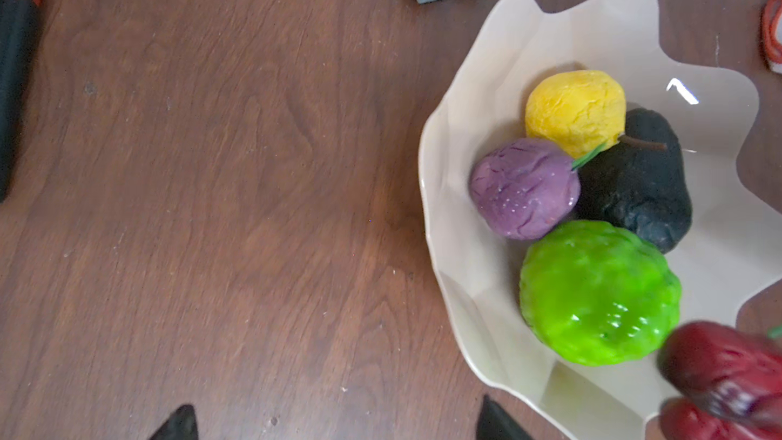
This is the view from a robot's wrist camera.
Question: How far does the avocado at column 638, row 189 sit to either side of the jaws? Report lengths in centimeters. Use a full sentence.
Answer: To be in line with the avocado at column 638, row 189, the fingertips should slide 18.5 centimeters to the right.

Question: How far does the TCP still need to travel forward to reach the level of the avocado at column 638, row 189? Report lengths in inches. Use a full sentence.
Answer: The gripper's remaining advance to be level with the avocado at column 638, row 189 is 5.6 inches.

